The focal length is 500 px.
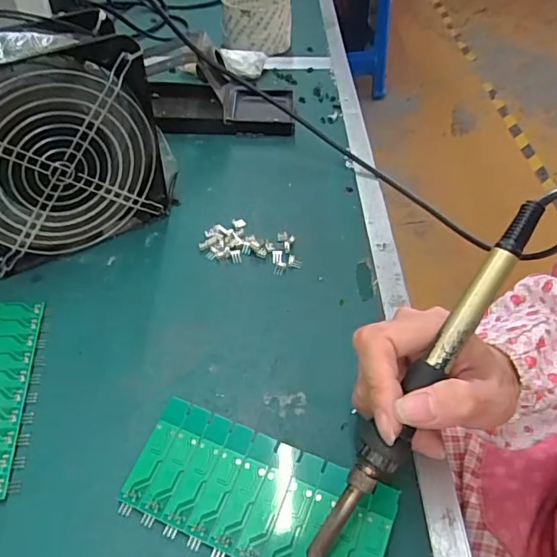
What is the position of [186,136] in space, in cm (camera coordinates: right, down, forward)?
(-9.4, -14.4, 50.7)

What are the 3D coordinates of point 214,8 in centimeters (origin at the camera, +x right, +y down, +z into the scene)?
(-9.2, -38.7, 72.5)

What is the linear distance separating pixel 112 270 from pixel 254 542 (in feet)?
0.745

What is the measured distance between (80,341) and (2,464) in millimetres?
92

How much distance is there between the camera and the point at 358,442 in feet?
0.966

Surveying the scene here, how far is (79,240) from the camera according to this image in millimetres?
385

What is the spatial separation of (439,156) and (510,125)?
42.0 cm

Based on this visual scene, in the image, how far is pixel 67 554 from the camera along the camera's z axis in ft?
0.808

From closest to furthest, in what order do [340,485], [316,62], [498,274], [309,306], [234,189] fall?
1. [498,274]
2. [340,485]
3. [309,306]
4. [234,189]
5. [316,62]

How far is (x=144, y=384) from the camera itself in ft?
1.039

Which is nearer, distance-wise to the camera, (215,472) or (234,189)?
(215,472)

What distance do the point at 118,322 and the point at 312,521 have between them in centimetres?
18.9

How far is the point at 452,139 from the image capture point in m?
1.963

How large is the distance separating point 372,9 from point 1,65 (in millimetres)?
2219

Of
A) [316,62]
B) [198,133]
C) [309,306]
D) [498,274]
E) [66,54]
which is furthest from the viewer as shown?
[316,62]

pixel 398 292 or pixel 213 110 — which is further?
pixel 213 110

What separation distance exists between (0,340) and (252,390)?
0.173 metres

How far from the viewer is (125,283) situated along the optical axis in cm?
37.3

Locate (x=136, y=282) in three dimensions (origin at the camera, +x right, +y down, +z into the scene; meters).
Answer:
(-0.109, 0.004, 0.374)

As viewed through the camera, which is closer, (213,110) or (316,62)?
(213,110)

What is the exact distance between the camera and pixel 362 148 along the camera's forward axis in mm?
500

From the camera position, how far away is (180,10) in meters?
0.726

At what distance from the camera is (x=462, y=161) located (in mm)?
1909
